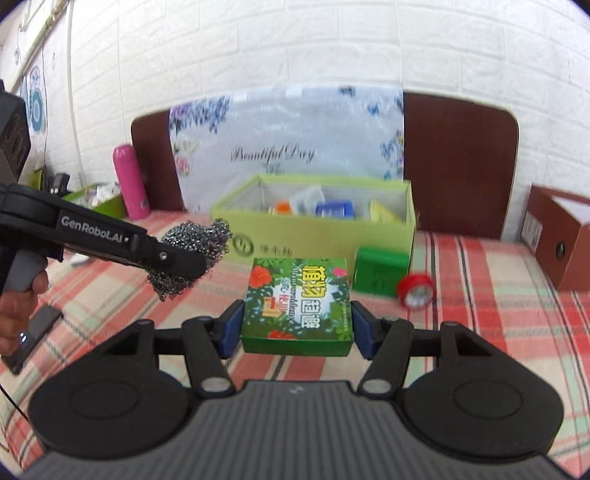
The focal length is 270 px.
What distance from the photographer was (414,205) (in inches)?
17.76

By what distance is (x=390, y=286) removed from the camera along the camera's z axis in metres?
0.313

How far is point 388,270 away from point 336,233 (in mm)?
76

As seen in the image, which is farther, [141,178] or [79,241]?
[141,178]

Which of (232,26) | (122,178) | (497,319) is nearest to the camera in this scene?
(497,319)

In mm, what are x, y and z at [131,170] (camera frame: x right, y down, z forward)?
(-404, -167, 574)

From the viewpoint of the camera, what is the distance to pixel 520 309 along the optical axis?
0.259 m

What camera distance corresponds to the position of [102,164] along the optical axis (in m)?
0.709

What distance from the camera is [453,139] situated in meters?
0.376

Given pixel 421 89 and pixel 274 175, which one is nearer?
pixel 421 89

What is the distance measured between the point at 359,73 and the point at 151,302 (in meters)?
0.488

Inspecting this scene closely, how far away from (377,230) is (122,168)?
59.7 centimetres

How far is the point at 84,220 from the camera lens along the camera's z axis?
0.093 metres

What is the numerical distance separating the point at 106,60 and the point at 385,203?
84.6 centimetres

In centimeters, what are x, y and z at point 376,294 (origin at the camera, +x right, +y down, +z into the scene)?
(10.1, 6.9, 32.8)

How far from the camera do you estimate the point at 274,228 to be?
0.357 m

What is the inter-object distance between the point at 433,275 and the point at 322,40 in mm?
424

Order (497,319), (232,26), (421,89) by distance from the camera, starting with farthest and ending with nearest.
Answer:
(232,26) → (421,89) → (497,319)

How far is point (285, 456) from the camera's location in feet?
0.119

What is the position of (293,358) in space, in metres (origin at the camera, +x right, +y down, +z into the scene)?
(-0.002, 0.120, 0.257)

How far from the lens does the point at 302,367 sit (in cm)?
24.6

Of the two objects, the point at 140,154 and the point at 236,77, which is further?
the point at 140,154

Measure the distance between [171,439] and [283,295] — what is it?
100 millimetres
